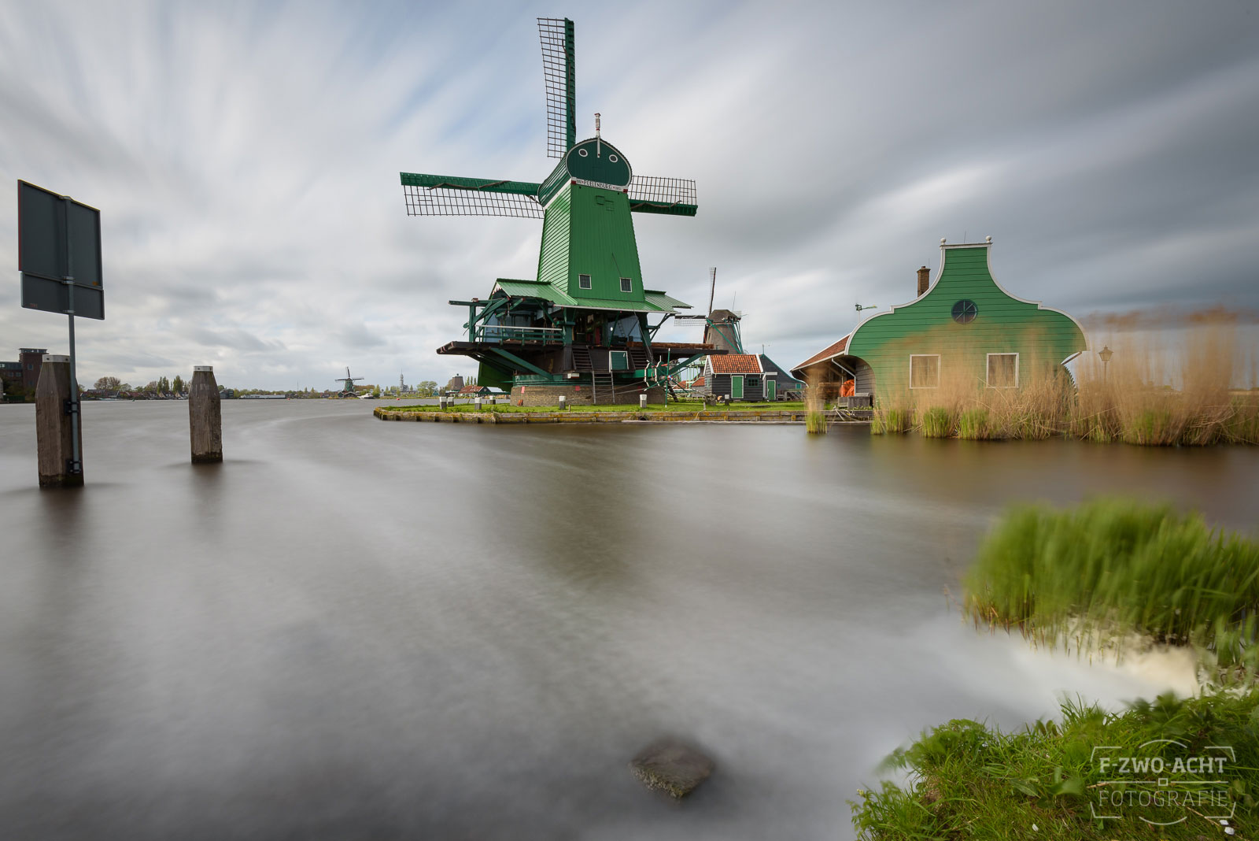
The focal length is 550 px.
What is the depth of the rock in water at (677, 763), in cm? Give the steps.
Endpoints: (649, 786), (698, 746)
Real size ≈ 21.5 cm
Size in the image = sqrt((698 - 649)^2 + (786 - 746)^2) = 63 px
Depth = focal length * real size / size in the image = 550 * 21.5 / 63 = 187.7 cm
